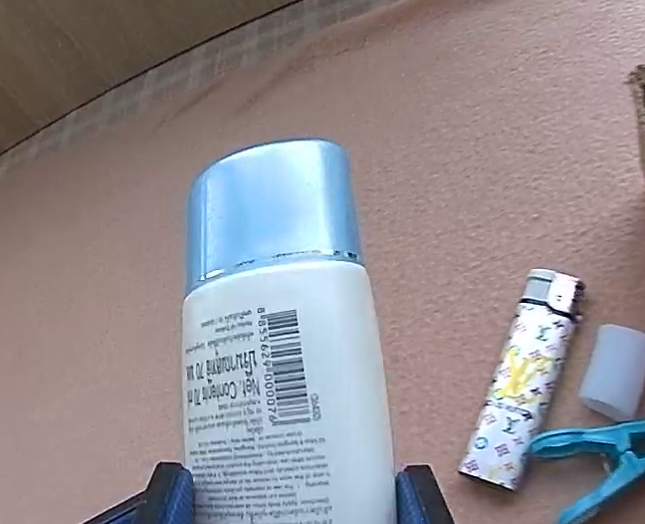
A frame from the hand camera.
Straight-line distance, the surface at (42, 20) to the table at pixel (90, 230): 193mm.
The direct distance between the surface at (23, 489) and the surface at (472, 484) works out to 260mm.
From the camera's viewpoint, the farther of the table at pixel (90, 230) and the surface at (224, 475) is the table at pixel (90, 230).
